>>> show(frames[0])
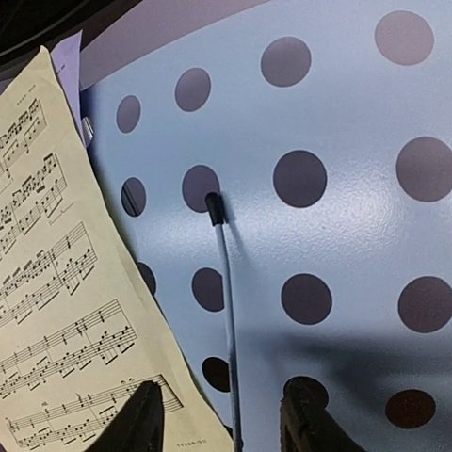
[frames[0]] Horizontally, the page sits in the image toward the left.
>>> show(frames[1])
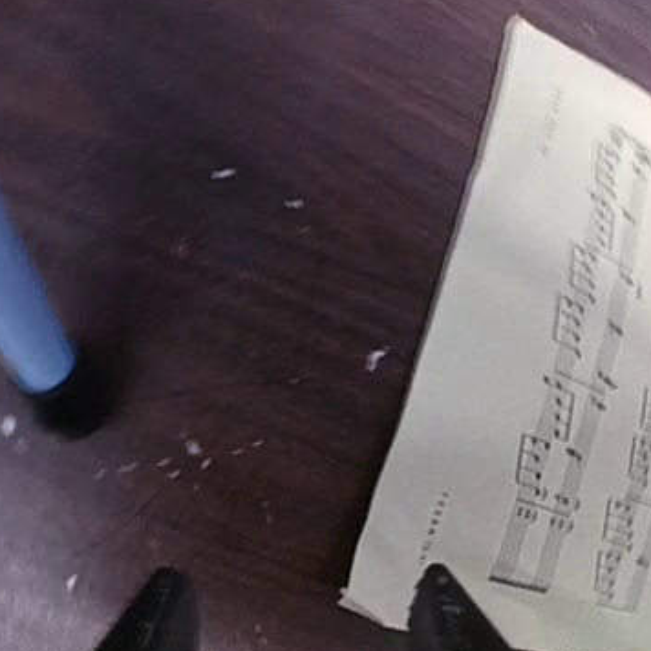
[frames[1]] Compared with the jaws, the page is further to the right in the image.
